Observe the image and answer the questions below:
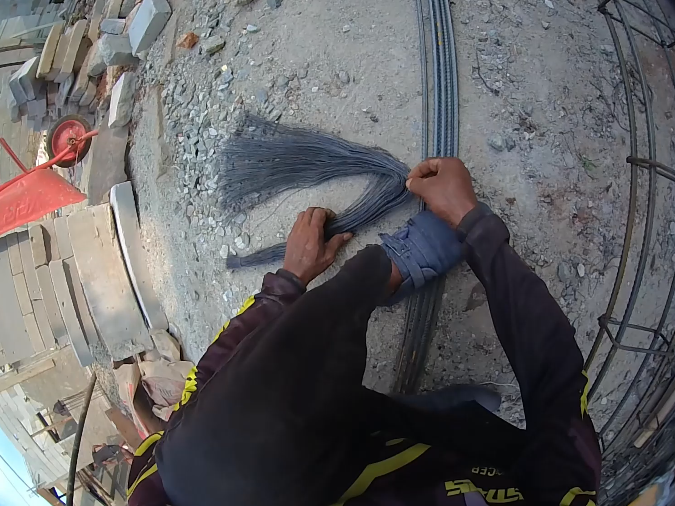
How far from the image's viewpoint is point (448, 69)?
37.1cm

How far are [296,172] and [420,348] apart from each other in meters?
0.429

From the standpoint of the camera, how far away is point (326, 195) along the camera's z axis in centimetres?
52.3

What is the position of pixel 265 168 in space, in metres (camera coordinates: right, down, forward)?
(-0.148, -0.178, 0.553)

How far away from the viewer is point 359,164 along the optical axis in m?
0.457

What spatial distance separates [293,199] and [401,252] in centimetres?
25.2

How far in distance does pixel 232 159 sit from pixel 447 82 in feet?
1.602

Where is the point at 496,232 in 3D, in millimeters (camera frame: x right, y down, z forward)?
(188, -25, 292)

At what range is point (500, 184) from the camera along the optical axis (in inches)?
16.19

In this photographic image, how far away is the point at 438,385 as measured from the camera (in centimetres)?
56.5

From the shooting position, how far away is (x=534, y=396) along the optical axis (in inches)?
8.70

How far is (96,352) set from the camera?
1.999 m

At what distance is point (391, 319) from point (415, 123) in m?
0.385

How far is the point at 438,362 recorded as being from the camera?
0.554 metres

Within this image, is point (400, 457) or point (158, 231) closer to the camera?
point (400, 457)

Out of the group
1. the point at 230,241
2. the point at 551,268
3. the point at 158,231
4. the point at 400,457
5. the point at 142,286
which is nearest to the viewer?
the point at 400,457

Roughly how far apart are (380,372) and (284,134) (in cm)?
56.6

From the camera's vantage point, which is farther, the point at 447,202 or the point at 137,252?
the point at 137,252

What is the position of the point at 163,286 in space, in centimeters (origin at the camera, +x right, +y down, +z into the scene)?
(-59.8, 11.4, 82.7)

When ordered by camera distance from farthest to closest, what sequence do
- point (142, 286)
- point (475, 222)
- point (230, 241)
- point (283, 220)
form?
point (142, 286) > point (230, 241) > point (283, 220) > point (475, 222)

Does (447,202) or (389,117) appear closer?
(447,202)

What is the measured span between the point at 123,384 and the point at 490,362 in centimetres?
145.8

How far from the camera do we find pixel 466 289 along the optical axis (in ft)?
1.615
